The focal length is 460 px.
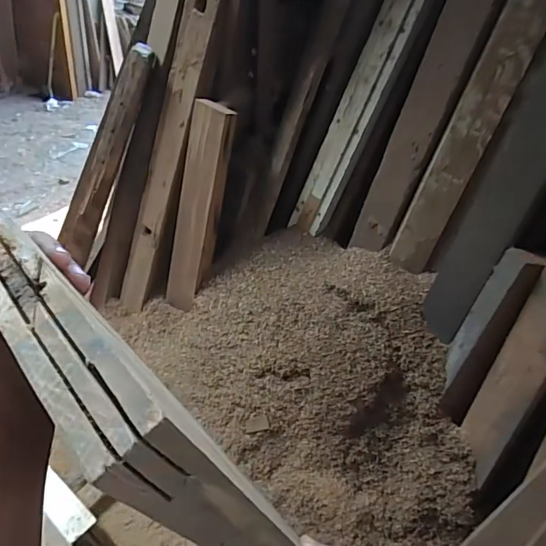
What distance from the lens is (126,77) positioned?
4.261 feet

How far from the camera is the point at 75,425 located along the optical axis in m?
0.178

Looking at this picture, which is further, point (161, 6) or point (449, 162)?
point (161, 6)

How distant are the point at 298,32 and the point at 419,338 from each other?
0.843 metres

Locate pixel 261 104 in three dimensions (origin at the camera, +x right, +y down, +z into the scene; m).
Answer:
(-0.032, -0.479, 1.309)

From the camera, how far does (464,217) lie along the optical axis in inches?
42.05

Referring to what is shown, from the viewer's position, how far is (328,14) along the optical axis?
114.1 cm

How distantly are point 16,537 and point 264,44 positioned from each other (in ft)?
3.913

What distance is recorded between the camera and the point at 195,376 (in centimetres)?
132.3

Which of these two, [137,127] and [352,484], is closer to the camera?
[352,484]

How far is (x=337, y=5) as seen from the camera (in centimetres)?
112.3

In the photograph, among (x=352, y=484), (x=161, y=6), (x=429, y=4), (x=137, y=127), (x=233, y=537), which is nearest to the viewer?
(x=233, y=537)

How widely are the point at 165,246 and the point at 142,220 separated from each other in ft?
0.436

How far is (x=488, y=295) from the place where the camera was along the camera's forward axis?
105.0cm

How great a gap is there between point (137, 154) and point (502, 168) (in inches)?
42.37

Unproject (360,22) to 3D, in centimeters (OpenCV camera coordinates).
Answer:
(21.3, -61.1, 111.8)

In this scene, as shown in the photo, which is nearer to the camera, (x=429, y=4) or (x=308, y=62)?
(x=429, y=4)

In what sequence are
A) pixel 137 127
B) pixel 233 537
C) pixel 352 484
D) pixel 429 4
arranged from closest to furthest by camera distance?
pixel 233 537 → pixel 429 4 → pixel 352 484 → pixel 137 127

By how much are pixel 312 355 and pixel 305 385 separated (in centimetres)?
8.4

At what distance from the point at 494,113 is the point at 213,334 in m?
0.916

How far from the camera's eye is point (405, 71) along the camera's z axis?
1.083 meters

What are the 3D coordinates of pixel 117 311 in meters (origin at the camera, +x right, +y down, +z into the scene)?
(-0.561, 0.139, 1.679)

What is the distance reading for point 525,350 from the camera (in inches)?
39.59
